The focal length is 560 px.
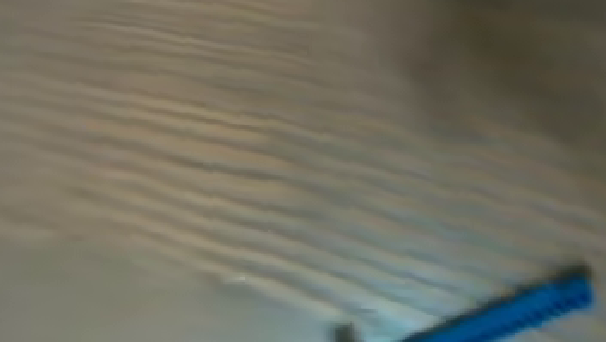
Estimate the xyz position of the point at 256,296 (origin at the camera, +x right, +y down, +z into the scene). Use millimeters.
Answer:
(-21, 57, 252)

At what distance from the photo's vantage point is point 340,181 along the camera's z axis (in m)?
0.240

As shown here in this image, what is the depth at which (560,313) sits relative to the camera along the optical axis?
210 millimetres

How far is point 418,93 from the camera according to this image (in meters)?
0.230

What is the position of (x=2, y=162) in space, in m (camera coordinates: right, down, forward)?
(-0.151, -0.004, 0.297)

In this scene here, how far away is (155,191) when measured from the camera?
0.269 m

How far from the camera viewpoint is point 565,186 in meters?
0.211

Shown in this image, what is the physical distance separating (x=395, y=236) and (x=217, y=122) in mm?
95

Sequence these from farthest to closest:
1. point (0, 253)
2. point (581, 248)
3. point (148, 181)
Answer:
point (0, 253)
point (148, 181)
point (581, 248)

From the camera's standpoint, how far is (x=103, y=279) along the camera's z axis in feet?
0.910

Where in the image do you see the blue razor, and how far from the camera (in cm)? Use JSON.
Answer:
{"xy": [462, 339], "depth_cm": 22.1}

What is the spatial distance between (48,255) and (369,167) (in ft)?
0.555

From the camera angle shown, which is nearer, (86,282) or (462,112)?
(462,112)

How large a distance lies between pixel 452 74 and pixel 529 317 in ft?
0.337

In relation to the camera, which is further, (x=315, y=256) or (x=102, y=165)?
(x=102, y=165)

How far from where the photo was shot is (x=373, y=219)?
23.5cm

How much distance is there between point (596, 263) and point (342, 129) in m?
0.116

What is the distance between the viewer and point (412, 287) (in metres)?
0.229
